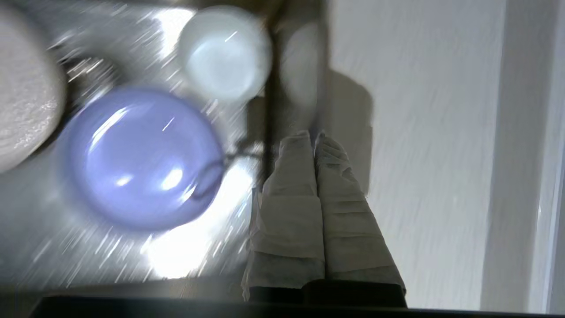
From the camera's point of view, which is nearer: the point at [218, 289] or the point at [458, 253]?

The point at [458, 253].

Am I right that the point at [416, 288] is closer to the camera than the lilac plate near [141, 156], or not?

Yes.

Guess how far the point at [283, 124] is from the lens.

34.7 centimetres.

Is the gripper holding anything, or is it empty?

Empty

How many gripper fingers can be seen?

Two gripper fingers can be seen.

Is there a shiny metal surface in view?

Yes, there is

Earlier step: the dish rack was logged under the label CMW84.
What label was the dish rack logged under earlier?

CMW84

